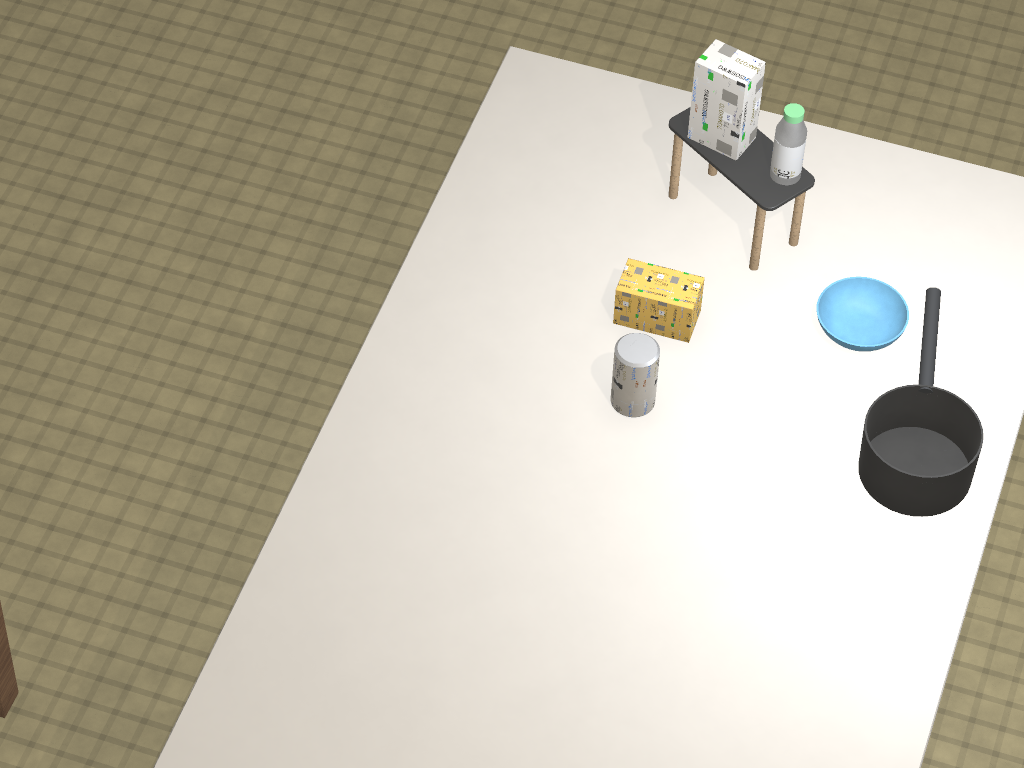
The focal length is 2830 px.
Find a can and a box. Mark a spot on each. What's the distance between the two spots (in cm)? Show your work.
Can: pixel (635, 374), depth ~ 408.0 cm
Box: pixel (658, 300), depth ~ 420.4 cm
Gap in the image plane ~ 11.7 cm
Depth gap = 420.4 - 408.0 = 12.4 cm
Total distance = sqrt(gap in the image plane**2 + depth gap**2) = sqrt(11.7**2 + 12.4**2) = 17.0 cm
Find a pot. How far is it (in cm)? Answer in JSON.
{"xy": [920, 438], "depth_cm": 414.4}
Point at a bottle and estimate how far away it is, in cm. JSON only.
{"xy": [789, 146], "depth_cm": 419.2}
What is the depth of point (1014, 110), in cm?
551.3
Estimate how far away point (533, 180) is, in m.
4.46
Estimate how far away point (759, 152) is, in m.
4.30
